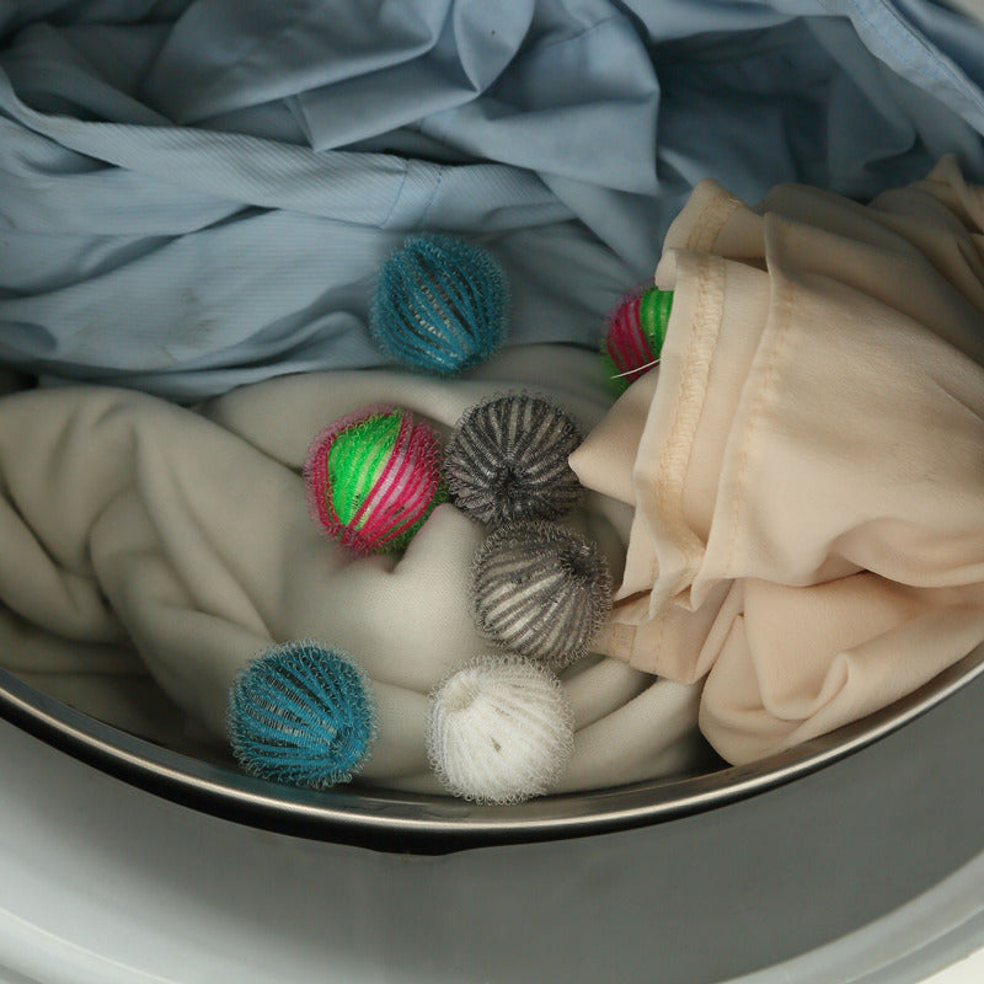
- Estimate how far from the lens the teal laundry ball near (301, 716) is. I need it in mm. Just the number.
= 392
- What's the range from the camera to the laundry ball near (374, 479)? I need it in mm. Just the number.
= 427
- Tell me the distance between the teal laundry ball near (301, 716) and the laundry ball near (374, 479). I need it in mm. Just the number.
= 65
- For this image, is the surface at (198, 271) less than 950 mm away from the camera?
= Yes.
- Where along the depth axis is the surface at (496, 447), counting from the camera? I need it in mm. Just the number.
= 425
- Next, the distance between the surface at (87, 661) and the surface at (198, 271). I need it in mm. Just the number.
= 115
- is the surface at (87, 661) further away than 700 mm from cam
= No.
